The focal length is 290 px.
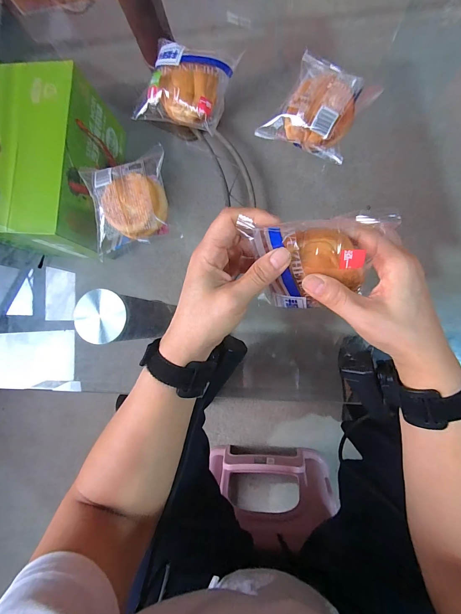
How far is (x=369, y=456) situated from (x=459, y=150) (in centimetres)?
85.4

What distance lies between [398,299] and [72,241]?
71.3cm

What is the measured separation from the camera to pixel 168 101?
0.359 metres

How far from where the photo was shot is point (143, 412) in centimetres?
25.8

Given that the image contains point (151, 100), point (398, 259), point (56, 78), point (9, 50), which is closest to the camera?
point (398, 259)

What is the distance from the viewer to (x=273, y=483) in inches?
30.12

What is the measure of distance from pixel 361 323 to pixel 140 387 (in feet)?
0.653

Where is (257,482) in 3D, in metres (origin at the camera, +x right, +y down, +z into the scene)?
(0.072, 0.476, 0.776)

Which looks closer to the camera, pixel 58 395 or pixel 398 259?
pixel 398 259

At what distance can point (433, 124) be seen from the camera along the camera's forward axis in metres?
0.770

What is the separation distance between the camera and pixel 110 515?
26.0 centimetres

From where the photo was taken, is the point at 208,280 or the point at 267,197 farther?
the point at 267,197

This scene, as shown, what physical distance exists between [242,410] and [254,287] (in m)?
0.654

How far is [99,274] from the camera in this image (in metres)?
0.800

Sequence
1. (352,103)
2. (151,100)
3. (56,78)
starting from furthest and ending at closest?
(56,78), (151,100), (352,103)

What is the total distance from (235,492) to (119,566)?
616mm

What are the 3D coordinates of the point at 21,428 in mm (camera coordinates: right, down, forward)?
(-643, 373, 877)

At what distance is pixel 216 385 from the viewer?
30.7cm

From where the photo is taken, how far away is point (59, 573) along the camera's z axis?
21.1 centimetres

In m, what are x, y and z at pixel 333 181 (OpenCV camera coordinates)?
(0.292, -0.356, 0.810)

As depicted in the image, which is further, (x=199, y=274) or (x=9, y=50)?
(x=9, y=50)

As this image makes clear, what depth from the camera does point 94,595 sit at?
0.687ft

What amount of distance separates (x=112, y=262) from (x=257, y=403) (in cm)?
57.4
